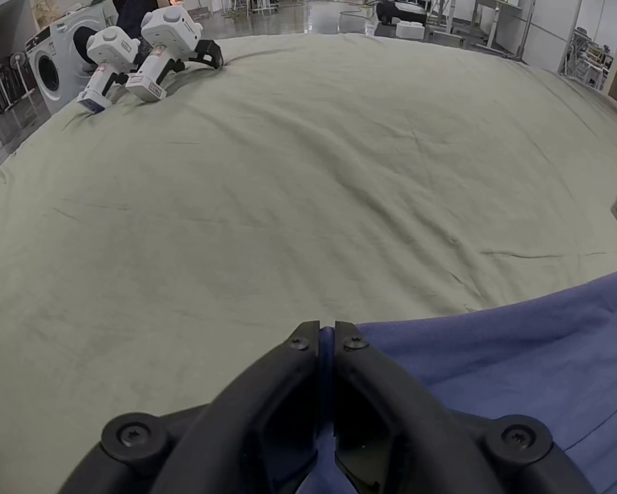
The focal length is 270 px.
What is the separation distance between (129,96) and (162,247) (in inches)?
18.89

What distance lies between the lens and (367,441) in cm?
7.5

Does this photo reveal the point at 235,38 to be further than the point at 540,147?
Yes

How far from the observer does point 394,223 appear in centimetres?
22.0

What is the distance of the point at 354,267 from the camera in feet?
0.65

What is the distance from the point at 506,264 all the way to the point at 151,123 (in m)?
0.50

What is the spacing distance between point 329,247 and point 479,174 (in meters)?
0.19

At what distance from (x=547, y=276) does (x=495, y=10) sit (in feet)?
13.35

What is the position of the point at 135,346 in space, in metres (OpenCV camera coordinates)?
(-0.126, 0.077, 0.167)

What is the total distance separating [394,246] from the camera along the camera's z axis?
20.7cm

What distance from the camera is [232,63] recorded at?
50.1cm

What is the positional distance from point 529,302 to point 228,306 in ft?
0.68

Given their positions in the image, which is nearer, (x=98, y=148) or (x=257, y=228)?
(x=257, y=228)

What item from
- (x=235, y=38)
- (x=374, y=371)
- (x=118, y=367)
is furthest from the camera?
(x=235, y=38)

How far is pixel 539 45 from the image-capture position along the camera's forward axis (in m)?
1.54

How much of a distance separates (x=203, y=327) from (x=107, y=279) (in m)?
0.11

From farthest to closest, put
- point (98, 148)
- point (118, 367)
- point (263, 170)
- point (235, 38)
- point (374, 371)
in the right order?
point (235, 38) > point (98, 148) > point (263, 170) > point (118, 367) > point (374, 371)

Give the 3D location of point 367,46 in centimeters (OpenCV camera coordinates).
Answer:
(14.7, -51.0, 55.1)

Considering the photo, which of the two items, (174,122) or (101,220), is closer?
(101,220)

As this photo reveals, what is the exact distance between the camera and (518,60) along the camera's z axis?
6.678 feet

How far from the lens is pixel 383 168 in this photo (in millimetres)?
262

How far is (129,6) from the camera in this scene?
41.54 inches

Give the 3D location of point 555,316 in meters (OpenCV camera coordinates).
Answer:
(0.169, 0.057, 0.133)
